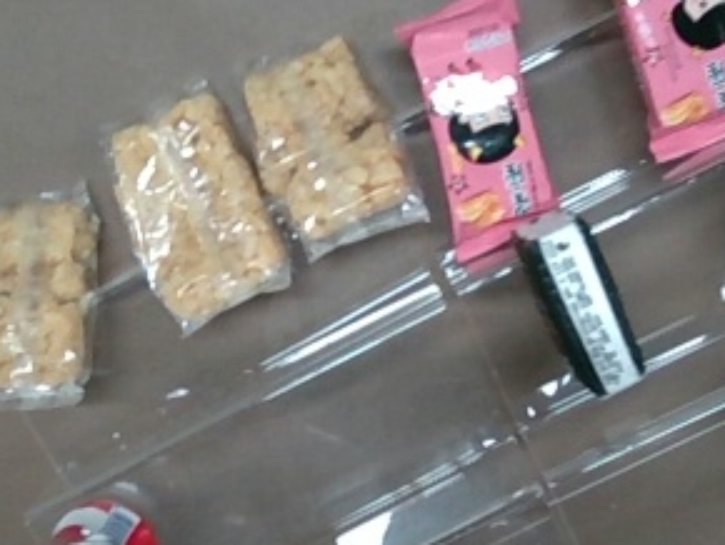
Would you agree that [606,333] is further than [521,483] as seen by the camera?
No

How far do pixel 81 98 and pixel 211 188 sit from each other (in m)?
0.10

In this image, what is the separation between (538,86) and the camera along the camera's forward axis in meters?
0.52

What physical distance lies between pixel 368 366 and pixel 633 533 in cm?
18.3

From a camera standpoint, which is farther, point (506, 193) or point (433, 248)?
point (433, 248)

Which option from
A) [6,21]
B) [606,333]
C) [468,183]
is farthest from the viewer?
[6,21]

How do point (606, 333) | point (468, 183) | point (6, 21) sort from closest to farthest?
point (606, 333), point (468, 183), point (6, 21)

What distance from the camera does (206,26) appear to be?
52.4 cm

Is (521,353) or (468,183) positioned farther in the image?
(521,353)

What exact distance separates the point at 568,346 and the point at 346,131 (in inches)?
6.47

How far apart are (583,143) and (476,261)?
0.10 metres

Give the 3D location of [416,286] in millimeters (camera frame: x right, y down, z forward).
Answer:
(30, 8, 533)

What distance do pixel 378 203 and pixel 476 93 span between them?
0.228 feet

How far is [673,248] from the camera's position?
53.0cm

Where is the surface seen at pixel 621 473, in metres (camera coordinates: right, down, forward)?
(0.148, 0.115, 0.540)

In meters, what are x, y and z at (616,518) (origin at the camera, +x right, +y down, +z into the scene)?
(0.147, 0.143, 0.545)

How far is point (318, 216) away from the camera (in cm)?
47.8

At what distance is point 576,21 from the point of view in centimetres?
52.0

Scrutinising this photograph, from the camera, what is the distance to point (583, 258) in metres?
0.39

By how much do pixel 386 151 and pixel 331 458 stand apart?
7.08 inches

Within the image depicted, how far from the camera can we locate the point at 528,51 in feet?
1.71

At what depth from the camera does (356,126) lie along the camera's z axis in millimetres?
492

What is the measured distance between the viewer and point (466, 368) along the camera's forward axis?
0.54m
